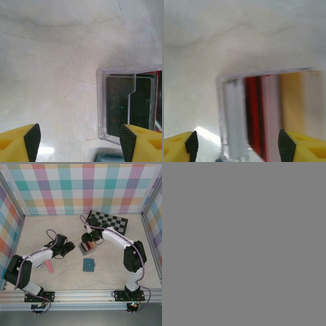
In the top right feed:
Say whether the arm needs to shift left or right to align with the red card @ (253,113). Right.
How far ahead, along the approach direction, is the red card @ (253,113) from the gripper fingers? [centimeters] 5.5 centimeters.
